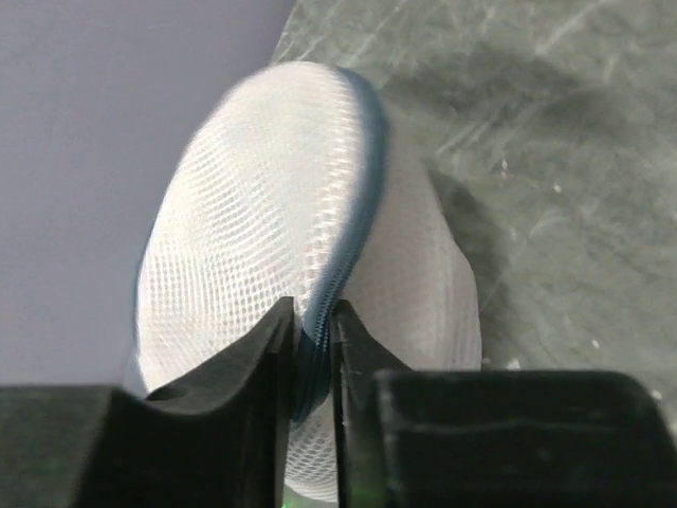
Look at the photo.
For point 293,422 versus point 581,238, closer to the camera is point 293,422.
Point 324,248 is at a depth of 0.14 m.
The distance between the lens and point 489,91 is 0.21 m.
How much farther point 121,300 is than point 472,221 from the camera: 0.32 m.
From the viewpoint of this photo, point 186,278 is 0.18 m away.
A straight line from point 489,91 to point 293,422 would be 0.17 m long.
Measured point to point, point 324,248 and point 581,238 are 0.10 m apart.
